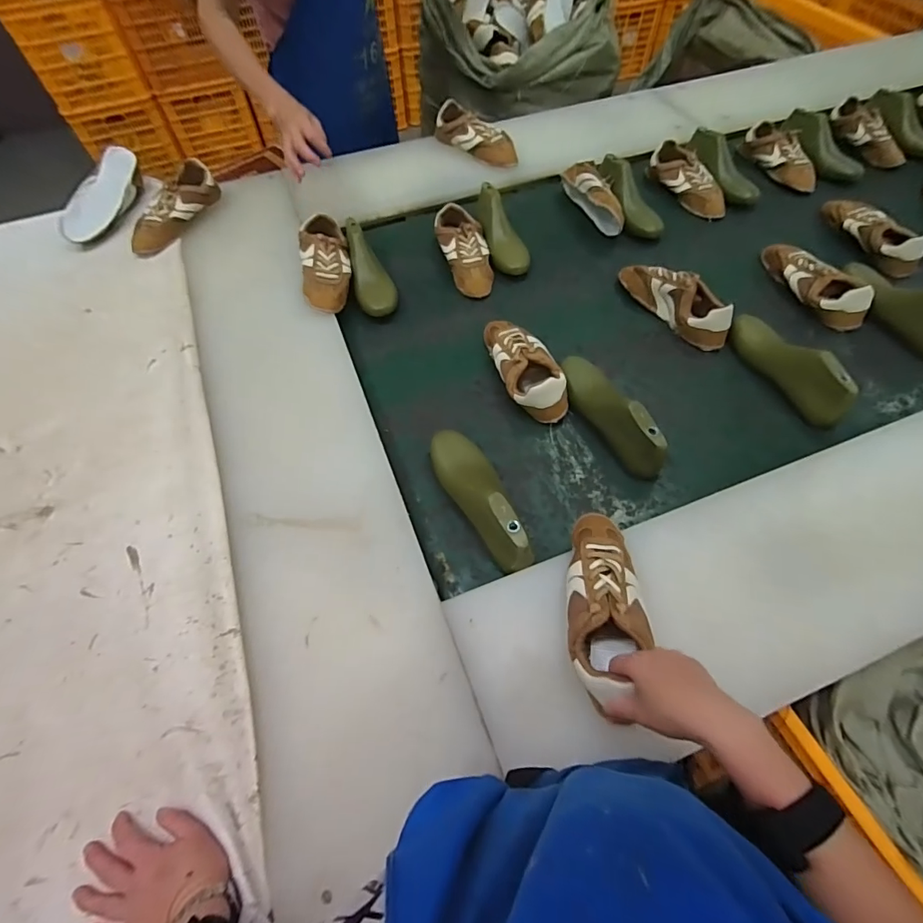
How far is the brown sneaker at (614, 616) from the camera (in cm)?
52.4
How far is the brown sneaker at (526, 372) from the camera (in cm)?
77.1
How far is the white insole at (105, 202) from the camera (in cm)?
95.9
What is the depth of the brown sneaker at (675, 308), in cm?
83.2
